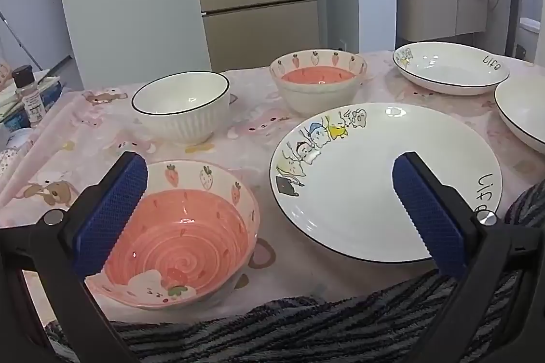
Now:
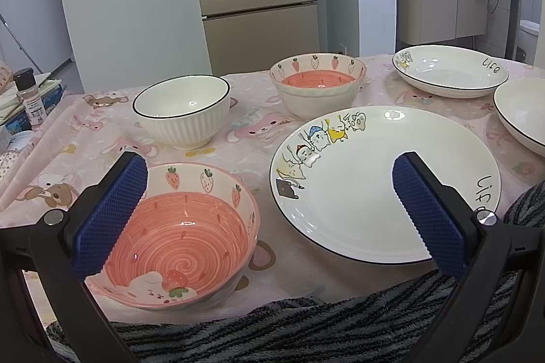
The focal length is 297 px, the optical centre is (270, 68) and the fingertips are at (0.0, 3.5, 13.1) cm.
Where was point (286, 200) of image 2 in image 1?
[286, 197]
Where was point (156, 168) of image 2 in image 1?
[156, 165]
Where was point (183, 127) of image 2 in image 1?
[183, 123]
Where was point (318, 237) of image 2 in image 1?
[319, 236]
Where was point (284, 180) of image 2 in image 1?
[284, 177]
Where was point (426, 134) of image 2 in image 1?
[427, 131]
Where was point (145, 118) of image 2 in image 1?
[144, 115]
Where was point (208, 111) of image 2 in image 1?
[207, 107]
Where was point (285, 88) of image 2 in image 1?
[285, 85]
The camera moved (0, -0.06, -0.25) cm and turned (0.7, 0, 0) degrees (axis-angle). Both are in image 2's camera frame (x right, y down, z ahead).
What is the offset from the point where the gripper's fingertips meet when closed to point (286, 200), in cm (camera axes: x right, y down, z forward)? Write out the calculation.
Same point in image 1: (286, 197)
Lens distortion: small
With the camera's turn undone = (286, 197) rotated by (-0.7, 0, 0) degrees = (286, 201)
Parallax in y = 201 − 200 = 1 px, too small to triangulate
Estimated depth ≈ 21.5 cm
Right of the camera ≈ 1.2 cm
Down from the camera ≈ 10.2 cm
From the fingertips = (right, down, depth) − fingertips = (1.2, 10.2, 21.5) − (0.0, 3.5, 13.1) = (1.2, 6.7, 8.4) cm
Between the fingers? no
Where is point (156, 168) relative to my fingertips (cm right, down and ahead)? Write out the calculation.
Same point in image 1: (156, 165)
Lens distortion: too large to triangulate
Estimated depth ≈ 20.9 cm
Right of the camera ≈ -8.8 cm
Down from the camera ≈ 7.7 cm
From the fingertips = (right, down, depth) − fingertips = (-8.8, 7.7, 20.9) − (0.0, 3.5, 13.1) = (-8.8, 4.2, 7.8) cm
Between the fingers? no
